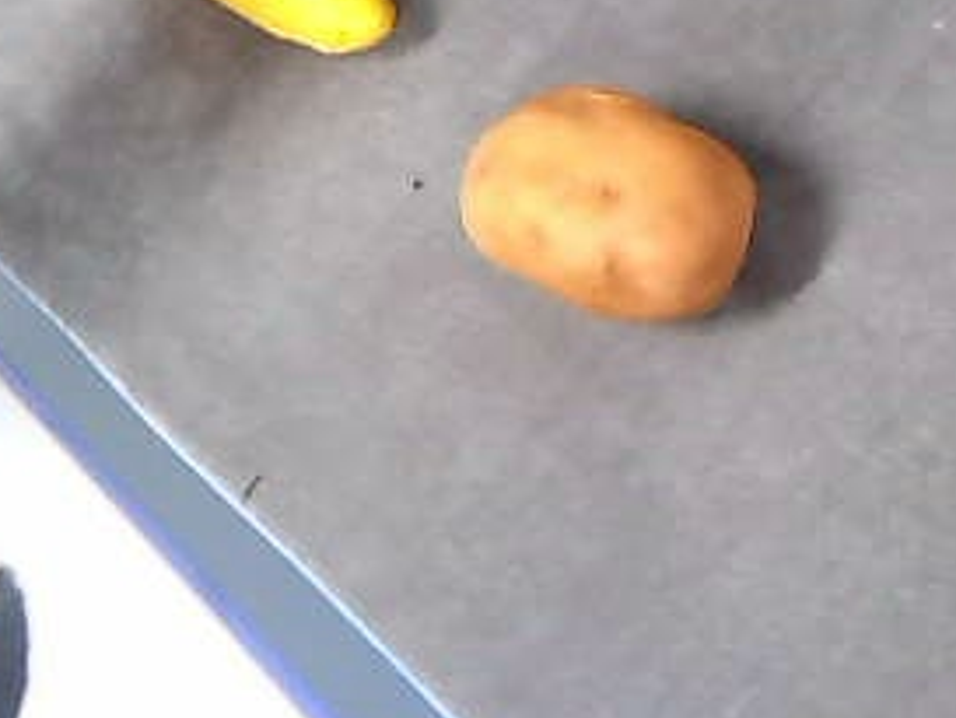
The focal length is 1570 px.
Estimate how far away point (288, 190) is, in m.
0.55
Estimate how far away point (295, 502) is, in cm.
50.0
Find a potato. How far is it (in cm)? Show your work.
Location: (607, 201)
Edge pixels: (483, 137), (740, 266)
Apparent size = sqrt((740 - 483)**2 + (266 - 137)**2) = 288 px
Real size ~ 8.4 cm
Distance = focal length * real size / apparent size = 1570 * 8.4 / 288 = 45.8 cm
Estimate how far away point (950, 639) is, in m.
0.41
